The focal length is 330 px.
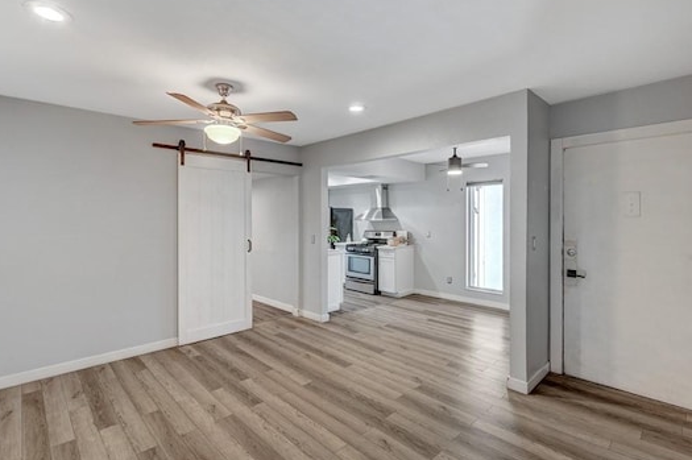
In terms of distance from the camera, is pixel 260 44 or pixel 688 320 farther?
pixel 688 320

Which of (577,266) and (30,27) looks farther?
(577,266)

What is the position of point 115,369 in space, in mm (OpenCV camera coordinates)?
(-2293, 1377, 3185)

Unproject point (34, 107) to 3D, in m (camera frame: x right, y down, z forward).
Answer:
(-2.91, -1.15, 2.86)

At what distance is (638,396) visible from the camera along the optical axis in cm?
301

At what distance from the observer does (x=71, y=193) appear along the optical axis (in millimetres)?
3076

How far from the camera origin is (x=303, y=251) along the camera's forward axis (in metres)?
5.07

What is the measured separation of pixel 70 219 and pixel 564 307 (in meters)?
4.85

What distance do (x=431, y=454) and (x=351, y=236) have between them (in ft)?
19.8

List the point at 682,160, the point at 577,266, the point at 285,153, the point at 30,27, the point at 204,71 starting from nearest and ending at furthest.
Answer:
the point at 30,27 → the point at 204,71 → the point at 682,160 → the point at 577,266 → the point at 285,153

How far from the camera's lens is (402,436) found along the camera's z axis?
2.33 meters

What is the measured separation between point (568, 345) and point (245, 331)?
3.60m

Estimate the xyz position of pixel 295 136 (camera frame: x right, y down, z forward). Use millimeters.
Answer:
(-690, -1262, 4384)

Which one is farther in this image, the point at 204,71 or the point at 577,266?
the point at 577,266

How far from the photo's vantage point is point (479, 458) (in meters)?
2.17

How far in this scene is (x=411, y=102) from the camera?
3.15 metres

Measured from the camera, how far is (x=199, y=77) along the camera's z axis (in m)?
2.45

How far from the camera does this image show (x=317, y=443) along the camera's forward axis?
2.23m

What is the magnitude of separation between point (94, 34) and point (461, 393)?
3.69 meters

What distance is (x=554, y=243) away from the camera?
337cm

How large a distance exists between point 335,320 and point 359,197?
12.4 ft

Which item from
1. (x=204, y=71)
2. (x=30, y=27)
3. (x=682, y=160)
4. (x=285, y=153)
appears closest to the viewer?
(x=30, y=27)

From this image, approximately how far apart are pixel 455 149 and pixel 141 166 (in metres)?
4.22
